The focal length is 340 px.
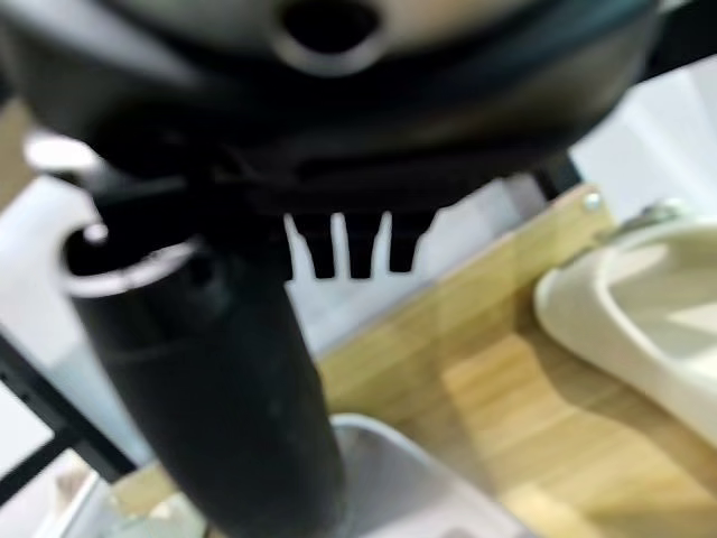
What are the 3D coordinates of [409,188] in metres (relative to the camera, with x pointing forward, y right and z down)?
(0.064, 0.010, -0.017)

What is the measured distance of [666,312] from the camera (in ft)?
0.636

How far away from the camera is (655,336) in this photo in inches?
7.50

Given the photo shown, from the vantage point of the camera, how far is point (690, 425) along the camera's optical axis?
155 mm

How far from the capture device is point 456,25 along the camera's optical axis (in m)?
0.039

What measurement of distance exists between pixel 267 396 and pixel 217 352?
1.8 centimetres

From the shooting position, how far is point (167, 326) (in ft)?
0.193

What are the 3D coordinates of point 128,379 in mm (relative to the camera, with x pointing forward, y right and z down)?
(64, -44, 19)

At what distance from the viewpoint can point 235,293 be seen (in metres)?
0.065

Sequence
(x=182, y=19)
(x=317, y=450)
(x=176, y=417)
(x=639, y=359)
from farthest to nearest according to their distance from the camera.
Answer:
(x=639, y=359)
(x=317, y=450)
(x=176, y=417)
(x=182, y=19)

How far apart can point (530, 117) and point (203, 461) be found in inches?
3.60

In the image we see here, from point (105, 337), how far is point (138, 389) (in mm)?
13

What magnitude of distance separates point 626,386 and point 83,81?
0.249 m

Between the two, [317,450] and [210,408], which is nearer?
[210,408]

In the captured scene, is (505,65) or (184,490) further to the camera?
(184,490)

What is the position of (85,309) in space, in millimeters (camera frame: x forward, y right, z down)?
(57, -46, 5)

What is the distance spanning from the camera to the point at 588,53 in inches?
1.62

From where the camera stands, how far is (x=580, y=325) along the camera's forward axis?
19.0 centimetres

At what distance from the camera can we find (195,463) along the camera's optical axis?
7.7 centimetres

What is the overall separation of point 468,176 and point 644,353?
6.64 inches

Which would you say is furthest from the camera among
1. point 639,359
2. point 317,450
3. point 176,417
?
point 639,359

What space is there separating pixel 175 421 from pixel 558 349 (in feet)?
0.748

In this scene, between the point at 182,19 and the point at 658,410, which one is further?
the point at 658,410
